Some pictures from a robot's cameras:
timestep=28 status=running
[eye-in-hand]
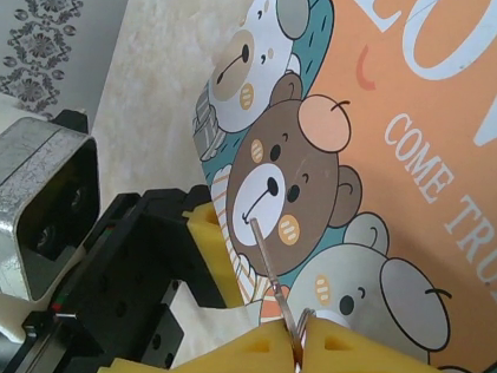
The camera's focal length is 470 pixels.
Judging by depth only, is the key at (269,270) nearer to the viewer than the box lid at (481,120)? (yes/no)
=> no
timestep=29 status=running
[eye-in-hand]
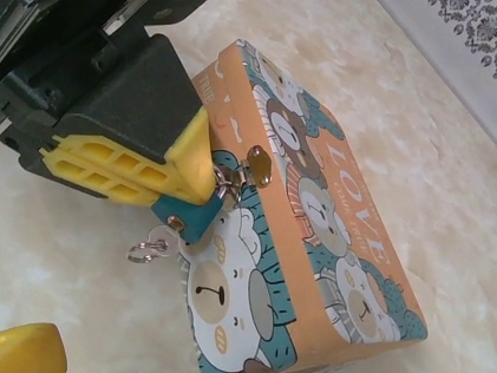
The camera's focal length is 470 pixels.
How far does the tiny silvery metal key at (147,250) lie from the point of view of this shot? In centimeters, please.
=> 19.4
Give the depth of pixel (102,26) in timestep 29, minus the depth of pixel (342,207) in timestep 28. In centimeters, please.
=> 7.4
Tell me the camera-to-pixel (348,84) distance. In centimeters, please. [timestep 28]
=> 11.0
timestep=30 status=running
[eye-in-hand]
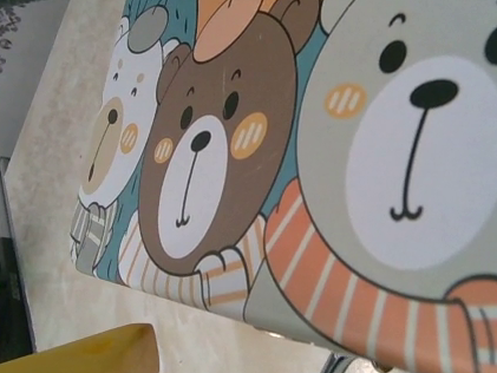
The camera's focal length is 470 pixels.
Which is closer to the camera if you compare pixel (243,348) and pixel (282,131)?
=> pixel (282,131)
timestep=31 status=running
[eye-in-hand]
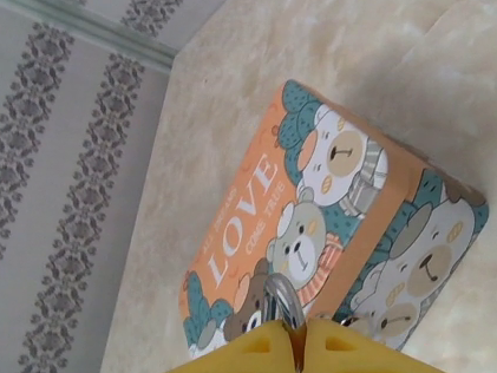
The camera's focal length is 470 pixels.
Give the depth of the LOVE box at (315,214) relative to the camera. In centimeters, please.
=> 21.5
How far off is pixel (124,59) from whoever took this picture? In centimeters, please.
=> 90.9
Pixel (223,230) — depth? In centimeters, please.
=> 29.8
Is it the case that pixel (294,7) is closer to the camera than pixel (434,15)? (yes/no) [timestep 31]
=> no
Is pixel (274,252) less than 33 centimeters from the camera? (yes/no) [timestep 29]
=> yes
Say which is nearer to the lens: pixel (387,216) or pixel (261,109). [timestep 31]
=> pixel (387,216)
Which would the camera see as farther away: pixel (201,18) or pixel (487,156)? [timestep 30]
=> pixel (201,18)
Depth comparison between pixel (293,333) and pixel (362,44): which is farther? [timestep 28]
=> pixel (362,44)
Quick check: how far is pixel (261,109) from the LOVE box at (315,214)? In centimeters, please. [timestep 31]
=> 27.7
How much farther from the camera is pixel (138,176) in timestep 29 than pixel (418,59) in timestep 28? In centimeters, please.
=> 9.7
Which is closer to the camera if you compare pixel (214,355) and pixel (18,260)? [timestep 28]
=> pixel (214,355)
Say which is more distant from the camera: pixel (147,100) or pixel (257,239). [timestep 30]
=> pixel (147,100)
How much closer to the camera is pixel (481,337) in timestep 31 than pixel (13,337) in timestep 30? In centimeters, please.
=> 19.3
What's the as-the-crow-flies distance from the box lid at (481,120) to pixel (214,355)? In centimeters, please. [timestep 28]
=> 6.2
